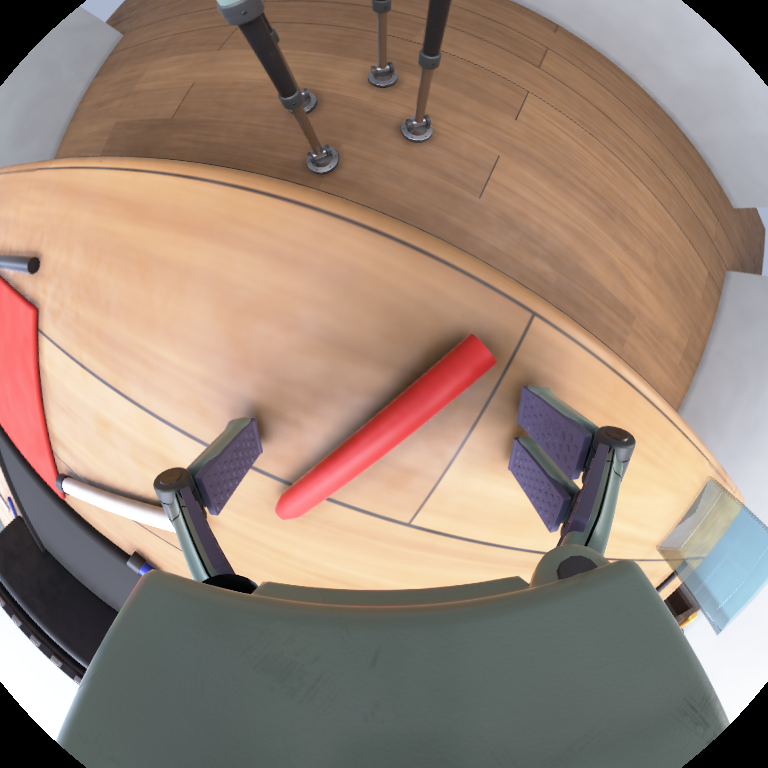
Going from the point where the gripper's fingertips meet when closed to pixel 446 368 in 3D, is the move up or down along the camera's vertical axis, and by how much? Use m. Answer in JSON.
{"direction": "up", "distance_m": 0.029}

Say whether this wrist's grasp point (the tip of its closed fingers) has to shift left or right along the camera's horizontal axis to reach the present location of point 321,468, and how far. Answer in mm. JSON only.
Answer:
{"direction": "left", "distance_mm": 30}

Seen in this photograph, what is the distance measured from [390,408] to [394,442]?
0.014m

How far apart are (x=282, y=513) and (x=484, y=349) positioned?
123mm

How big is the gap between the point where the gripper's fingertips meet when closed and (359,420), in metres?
0.015

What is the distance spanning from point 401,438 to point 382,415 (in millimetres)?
12

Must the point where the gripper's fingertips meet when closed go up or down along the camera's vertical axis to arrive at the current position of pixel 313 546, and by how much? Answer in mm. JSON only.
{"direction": "down", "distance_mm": 80}

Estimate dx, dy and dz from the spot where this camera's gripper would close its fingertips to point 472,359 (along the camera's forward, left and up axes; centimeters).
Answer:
(-2.2, -3.2, 3.2)

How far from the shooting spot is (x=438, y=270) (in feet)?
0.363

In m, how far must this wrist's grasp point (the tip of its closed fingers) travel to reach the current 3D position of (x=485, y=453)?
0.052

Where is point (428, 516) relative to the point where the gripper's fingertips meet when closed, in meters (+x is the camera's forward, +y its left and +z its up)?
(0.023, -0.023, -0.052)

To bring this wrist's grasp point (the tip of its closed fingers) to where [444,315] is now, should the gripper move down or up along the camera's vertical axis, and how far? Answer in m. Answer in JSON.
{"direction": "up", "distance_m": 0.051}

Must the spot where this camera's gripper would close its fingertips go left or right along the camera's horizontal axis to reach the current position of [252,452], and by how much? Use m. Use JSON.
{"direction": "left", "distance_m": 0.060}

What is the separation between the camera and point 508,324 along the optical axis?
11.7 centimetres

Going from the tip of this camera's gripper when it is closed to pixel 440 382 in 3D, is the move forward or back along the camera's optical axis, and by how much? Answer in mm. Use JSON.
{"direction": "back", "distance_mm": 18}

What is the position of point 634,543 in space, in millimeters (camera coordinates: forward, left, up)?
(178, -241, -153)

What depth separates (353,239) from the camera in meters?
0.107

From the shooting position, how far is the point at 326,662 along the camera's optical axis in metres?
0.022

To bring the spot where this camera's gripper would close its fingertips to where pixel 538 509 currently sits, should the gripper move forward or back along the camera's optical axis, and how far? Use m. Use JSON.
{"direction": "back", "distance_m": 0.029}

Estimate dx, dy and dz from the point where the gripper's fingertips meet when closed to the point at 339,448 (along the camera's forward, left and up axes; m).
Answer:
(-0.002, 0.021, -0.006)
